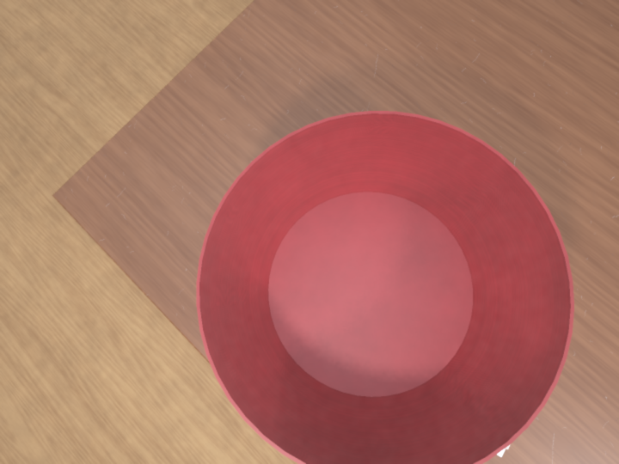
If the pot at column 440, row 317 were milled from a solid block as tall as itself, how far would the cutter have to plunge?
Approx. 9.7 cm.
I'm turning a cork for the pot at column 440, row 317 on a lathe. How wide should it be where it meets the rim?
Approx. 25.2 cm.
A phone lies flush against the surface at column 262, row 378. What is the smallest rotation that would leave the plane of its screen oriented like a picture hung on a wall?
Approx. 20 degrees.
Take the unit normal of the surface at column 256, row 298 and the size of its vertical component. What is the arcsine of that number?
Approx. 28 degrees.
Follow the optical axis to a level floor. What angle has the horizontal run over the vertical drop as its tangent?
Approx. 12 degrees.
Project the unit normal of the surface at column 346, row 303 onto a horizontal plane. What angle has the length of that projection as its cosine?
Approx. 90 degrees.
